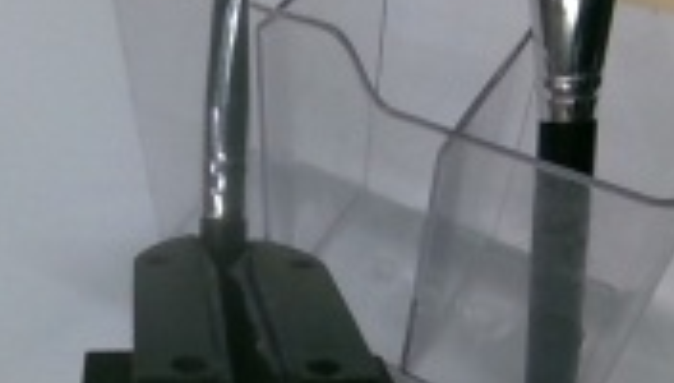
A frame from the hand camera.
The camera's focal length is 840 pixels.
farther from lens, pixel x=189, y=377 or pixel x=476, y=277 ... Pixel x=476, y=277.
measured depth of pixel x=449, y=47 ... 10.1 inches.
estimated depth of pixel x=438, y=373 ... 8.6 inches.
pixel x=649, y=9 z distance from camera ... 7.7 inches.
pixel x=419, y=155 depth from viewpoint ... 6.7 inches.
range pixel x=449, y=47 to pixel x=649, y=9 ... 2.7 inches.
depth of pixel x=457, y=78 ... 10.4 inches.
